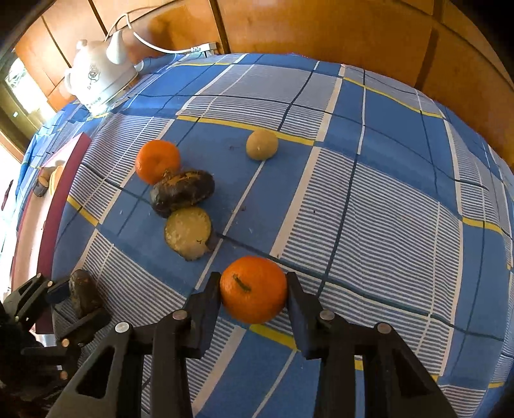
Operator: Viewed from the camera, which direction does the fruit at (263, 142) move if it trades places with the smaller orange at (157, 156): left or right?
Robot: Left.
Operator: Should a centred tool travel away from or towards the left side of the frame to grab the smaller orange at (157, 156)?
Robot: Towards.
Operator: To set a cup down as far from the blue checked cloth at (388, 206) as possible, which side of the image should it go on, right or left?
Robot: Left.
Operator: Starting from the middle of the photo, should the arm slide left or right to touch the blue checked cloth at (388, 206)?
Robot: Right.
